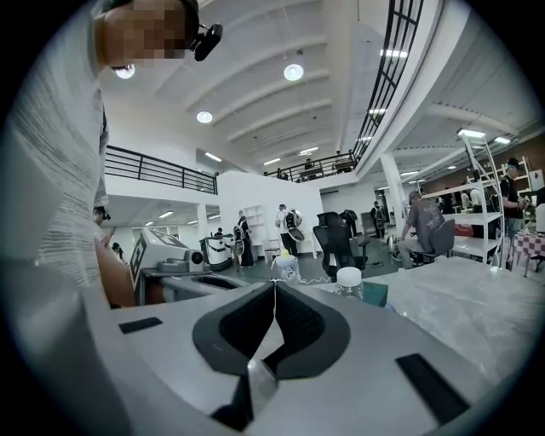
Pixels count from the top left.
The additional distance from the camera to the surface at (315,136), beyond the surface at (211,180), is 3.8 feet.
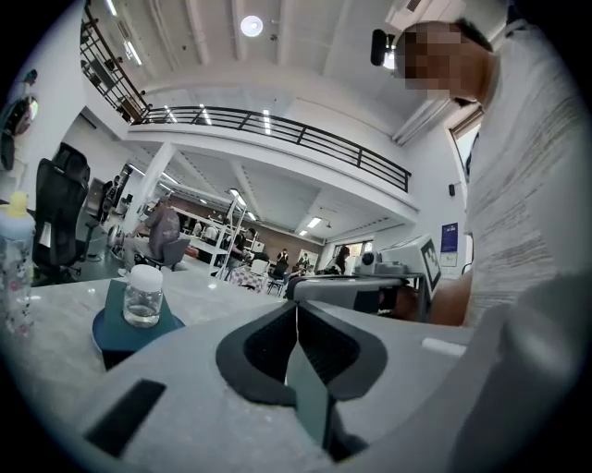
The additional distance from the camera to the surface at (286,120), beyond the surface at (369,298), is 8.0 feet.
